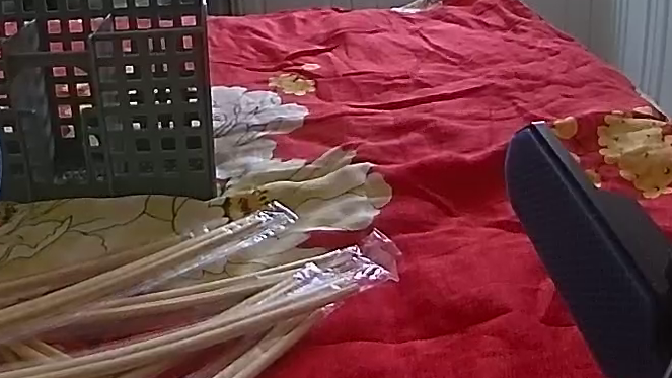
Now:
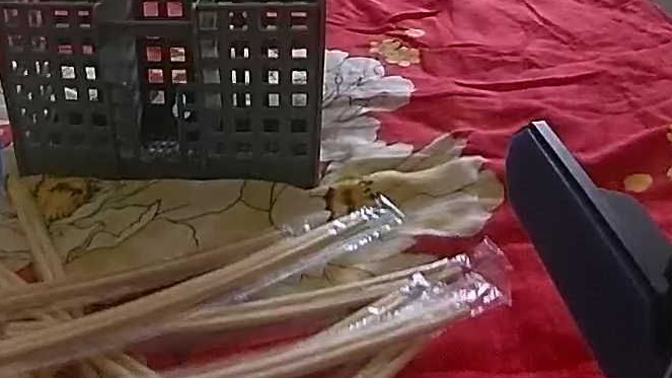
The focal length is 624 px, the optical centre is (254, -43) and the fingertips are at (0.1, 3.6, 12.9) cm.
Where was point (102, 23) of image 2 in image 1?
[11, 56]
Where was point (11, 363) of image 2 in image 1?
out of view
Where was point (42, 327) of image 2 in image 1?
out of view
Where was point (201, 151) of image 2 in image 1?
[108, 172]
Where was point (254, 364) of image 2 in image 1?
[156, 340]
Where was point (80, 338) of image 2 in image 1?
out of view
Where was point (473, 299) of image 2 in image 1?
[360, 277]
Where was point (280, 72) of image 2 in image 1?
[172, 92]
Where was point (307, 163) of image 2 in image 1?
[205, 177]
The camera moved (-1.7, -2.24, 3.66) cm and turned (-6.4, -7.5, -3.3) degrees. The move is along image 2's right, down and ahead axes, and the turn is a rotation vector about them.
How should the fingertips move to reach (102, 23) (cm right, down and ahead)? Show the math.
In image 1: (11, 56)
Lens distortion: too large to triangulate
Depth by eye ≈ 30.4 cm
Right of the camera ≈ -7.6 cm
Down from the camera ≈ 3.3 cm
Offset = (right, down, depth) − fingertips = (-7.6, 3.3, 30.4) − (0.1, 3.6, 12.9) = (-7.7, -0.3, 17.5) cm
Would closing now pinch that exact spot? no
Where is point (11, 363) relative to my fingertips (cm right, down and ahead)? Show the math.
In image 1: out of view, so can't triangulate
Depth by eye ≈ 18.0 cm
Right of the camera ≈ -8.9 cm
Down from the camera ≈ 14.9 cm
Offset = (right, down, depth) − fingertips = (-8.9, 14.9, 18.0) − (0.1, 3.6, 12.9) = (-9.0, 11.3, 5.1) cm
Would closing now pinch that exact spot? no
